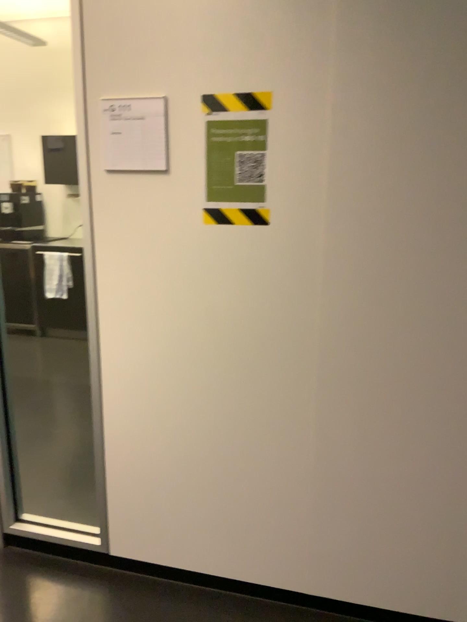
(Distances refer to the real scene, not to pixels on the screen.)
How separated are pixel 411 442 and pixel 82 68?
1525mm

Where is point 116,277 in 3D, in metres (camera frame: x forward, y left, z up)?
(1.72, 0.38, 0.09)

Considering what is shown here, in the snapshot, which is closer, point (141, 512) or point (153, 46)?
point (153, 46)

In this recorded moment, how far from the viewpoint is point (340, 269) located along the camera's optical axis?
1.52 m

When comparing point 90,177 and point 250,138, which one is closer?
point 250,138

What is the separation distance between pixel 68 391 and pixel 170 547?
2.01 m

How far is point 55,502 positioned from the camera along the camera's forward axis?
7.75 feet

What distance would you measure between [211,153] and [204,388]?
755 mm

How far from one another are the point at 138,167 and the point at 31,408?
1234mm

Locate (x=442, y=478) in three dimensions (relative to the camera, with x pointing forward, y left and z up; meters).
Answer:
(1.58, -0.64, -0.53)

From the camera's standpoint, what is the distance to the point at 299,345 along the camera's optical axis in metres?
1.61

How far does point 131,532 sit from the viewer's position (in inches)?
76.6

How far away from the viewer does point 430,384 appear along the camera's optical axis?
1.52 m

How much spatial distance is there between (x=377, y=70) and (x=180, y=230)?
2.35ft

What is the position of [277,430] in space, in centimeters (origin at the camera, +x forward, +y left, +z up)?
(169, -15, -41)

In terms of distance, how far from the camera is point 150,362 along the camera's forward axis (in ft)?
5.78

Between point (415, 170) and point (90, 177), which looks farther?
point (90, 177)

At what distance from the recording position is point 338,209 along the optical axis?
149 centimetres

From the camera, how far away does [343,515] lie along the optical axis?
1.69 meters

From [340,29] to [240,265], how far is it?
0.70 metres

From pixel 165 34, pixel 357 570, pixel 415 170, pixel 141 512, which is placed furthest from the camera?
pixel 141 512

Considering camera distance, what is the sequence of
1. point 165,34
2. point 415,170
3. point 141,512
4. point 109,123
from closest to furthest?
1. point 415,170
2. point 165,34
3. point 109,123
4. point 141,512

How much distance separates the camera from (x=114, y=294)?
1738mm
